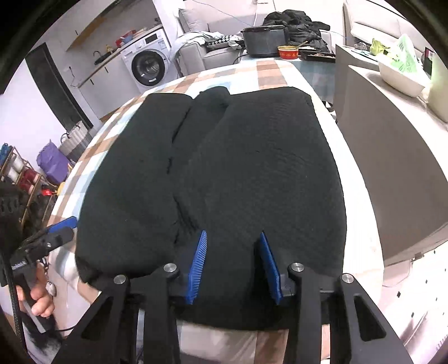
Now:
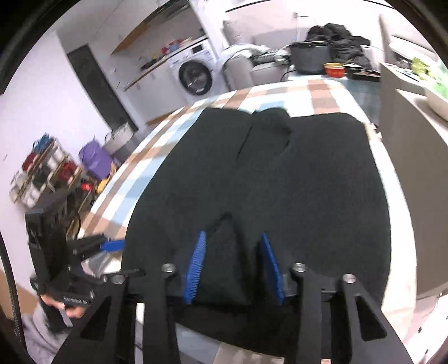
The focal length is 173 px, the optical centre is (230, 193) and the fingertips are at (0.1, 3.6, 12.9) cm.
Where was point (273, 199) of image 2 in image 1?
[214, 178]
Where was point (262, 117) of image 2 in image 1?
[202, 96]
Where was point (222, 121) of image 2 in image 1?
[163, 105]
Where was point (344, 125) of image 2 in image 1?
[287, 97]
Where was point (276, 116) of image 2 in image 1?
[216, 93]
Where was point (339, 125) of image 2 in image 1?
[282, 97]
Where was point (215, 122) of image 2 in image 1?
[157, 106]
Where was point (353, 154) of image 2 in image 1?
[297, 125]
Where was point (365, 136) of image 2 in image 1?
[311, 107]
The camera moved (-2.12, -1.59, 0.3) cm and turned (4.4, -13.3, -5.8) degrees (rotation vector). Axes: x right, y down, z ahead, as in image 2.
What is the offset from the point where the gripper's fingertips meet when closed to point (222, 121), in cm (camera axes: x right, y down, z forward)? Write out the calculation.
In image 1: (163, 105)
Lens distortion: too large to triangulate
Depth: about 30.4 cm
Right of the camera: about -1.4 cm
Down from the camera: about -13.4 cm
From the fingertips = (right, down, depth) - fingertips = (-1.4, -13.4, 30.4) - (0.1, 3.6, 12.9) = (-1.5, -17.0, 17.5) cm
If I closed now, would that point be between the fingertips? no
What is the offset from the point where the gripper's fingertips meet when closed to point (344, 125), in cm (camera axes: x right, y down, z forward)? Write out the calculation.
In image 1: (287, 97)
Lens distortion: too large to triangulate
Depth: about 21.3 cm
Right of the camera: about 18.0 cm
Down from the camera: about -10.7 cm
From the fingertips = (right, down, depth) - fingertips = (18.0, -10.7, 21.3) - (0.1, 3.6, 12.9) = (17.9, -14.3, 8.4) cm
If I closed now, would that point be between the fingertips? no
